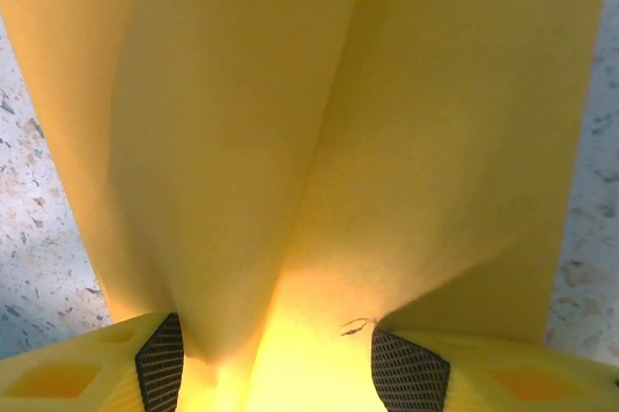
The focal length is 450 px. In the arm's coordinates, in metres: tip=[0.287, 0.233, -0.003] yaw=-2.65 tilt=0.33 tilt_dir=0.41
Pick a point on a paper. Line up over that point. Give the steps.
Paper: at (318, 94)
Spot straight below the gripper: (293, 331)
Offset right in the picture ~ 0.005 m
Offset up in the picture ~ 0.052 m
Picture right, in the arm's axes = (cos(yaw), sin(yaw)) = (cos(-2.65), sin(-2.65)) = (-0.882, -0.472)
Picture up, in the arm's axes = (-sin(yaw), cos(yaw)) = (0.472, -0.882)
Move = offset right * picture right + offset up * picture up = 0.005 * (-0.882, -0.472) + 0.052 * (0.472, -0.882) = (0.020, -0.048) m
Target = tip + move = (0.287, 0.233) + (0.020, -0.048) = (0.307, 0.185) m
Distance to move = sqrt(0.020**2 + (-0.048)**2) = 0.052 m
Lined up to begin with (within 0.02 m)? 0.052 >= 0.02, so no
